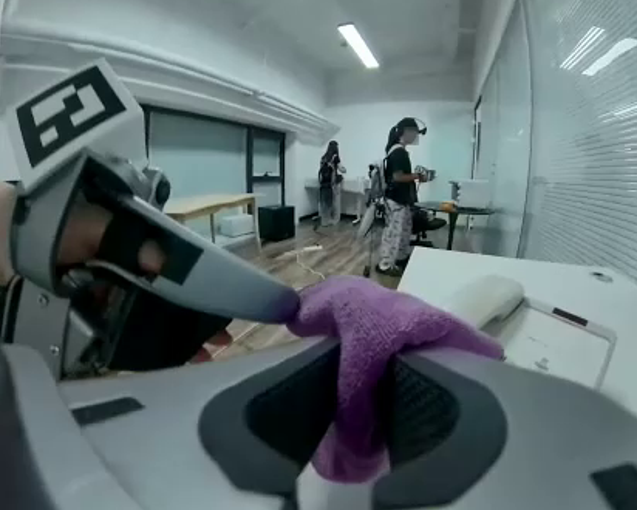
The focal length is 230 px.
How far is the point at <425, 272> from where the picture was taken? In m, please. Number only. 0.46
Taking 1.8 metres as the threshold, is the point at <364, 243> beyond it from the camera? yes
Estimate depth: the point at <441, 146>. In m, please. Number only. 3.59
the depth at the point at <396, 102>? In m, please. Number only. 3.73
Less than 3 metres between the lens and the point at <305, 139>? no
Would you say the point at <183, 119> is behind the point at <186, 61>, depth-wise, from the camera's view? yes
